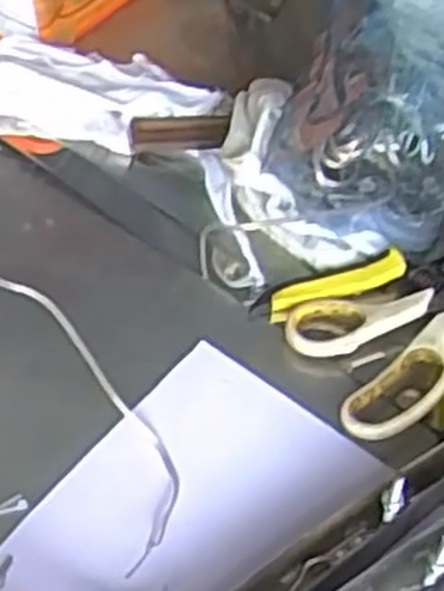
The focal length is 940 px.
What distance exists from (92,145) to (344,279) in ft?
0.68

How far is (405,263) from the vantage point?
583mm

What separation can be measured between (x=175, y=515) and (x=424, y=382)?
0.16 m

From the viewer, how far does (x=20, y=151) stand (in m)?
0.67

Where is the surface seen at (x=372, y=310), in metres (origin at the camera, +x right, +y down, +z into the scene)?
(0.088, 0.009, 0.557)

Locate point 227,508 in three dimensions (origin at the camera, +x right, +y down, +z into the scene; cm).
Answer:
(0.3, 11.4, 49.9)

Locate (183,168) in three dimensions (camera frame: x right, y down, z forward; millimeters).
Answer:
(-27, -88, 652)

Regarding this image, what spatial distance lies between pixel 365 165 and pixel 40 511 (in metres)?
0.31

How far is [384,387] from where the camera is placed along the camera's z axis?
0.53 metres

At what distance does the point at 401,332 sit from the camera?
55.7 centimetres

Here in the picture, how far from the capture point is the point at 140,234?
62.1cm

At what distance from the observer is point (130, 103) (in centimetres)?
65.6

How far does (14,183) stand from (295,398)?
251mm

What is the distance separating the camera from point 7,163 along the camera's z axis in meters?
0.65

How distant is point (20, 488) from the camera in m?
0.49

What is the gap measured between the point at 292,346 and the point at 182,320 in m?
0.07

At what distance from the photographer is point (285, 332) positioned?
1.857ft

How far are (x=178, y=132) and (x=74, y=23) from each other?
138mm
